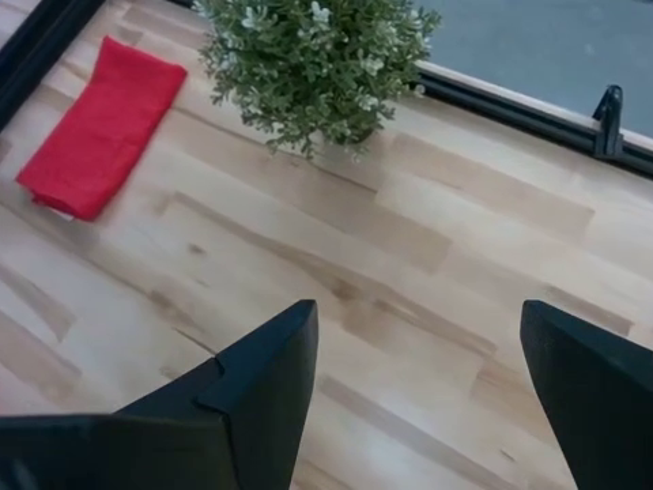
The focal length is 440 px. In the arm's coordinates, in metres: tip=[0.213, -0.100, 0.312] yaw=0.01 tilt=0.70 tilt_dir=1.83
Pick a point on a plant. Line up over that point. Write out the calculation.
Plant: at (308, 60)
Where the gripper would land: (468, 372)
Offset right in the picture ≈ -0.105 m
Offset up in the picture ≈ 0.221 m
Picture right, in the arm's axes = (cos(yaw), sin(yaw)) = (cos(0.01), sin(0.01)) = (1.000, 0.010)
Picture up, in the arm's axes = (-sin(yaw), cos(yaw)) = (-0.010, 1.000)
Move = offset right · picture right + offset up · picture up = -0.105 · (1.000, 0.010) + 0.221 · (-0.010, 1.000) = (-0.107, 0.220) m
Goal = tip + move = (0.213, -0.100) + (-0.107, 0.220) = (0.106, 0.120) m
Distance to move = √((-0.107)² + 0.220²) = 0.245 m
Already lined up (within 0.02 m)? 0.245 ≥ 0.02, so no
